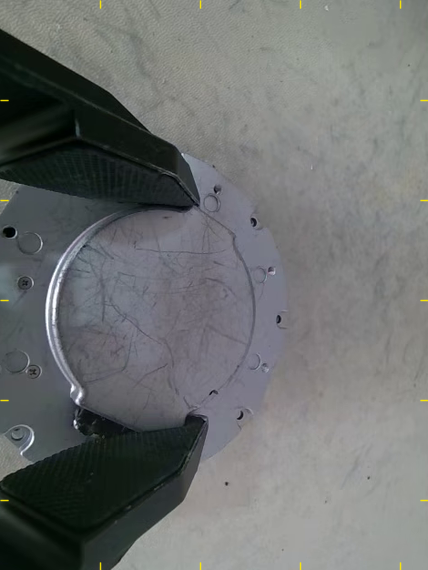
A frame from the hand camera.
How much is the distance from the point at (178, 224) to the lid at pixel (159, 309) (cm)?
2.4 centimeters
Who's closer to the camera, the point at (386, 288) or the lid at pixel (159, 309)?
the lid at pixel (159, 309)
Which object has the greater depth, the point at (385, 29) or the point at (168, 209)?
the point at (385, 29)
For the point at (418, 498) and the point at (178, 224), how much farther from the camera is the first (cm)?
8.4 centimeters
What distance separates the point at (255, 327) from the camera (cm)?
11.1 centimeters
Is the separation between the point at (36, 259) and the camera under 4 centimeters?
no
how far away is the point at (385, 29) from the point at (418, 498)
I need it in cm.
22.2 centimeters
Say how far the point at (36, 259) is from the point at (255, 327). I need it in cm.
6.3 centimeters
